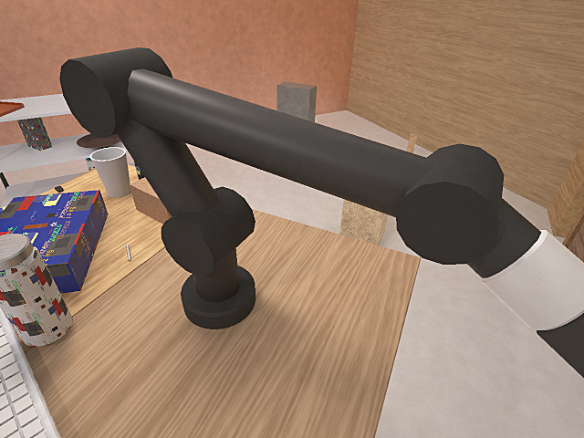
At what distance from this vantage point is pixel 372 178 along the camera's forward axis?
0.33 metres

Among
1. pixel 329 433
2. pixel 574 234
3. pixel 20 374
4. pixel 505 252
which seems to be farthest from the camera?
pixel 574 234

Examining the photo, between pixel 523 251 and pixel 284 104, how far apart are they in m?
2.48

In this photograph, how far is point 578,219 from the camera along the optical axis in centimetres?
175.6

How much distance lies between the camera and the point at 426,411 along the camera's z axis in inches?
51.36

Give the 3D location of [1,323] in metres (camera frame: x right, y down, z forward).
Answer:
(-0.409, 0.147, 0.493)

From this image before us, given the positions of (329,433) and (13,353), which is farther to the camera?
(13,353)

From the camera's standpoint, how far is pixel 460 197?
28.9 cm

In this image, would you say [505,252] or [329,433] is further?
[329,433]

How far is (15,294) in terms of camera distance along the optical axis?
0.42m

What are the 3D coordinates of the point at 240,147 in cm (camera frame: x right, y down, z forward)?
(-5.3, -7.4, 36.0)

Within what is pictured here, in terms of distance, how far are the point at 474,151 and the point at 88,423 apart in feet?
1.68

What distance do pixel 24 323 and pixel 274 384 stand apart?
0.33 metres

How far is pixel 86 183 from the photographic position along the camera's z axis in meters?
0.85

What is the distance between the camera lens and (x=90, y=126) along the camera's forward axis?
1.335 feet

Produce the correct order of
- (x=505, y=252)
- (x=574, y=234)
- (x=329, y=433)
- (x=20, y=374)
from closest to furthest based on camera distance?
(x=505, y=252), (x=329, y=433), (x=20, y=374), (x=574, y=234)

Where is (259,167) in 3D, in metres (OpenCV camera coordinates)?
(-0.035, -0.055, 0.375)

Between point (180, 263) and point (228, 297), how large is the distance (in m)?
0.09

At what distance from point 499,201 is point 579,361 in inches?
5.91

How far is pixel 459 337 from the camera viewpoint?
1.58 meters

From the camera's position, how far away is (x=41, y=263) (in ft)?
1.45

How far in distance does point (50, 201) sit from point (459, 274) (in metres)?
1.89

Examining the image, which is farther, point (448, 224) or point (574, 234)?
point (574, 234)
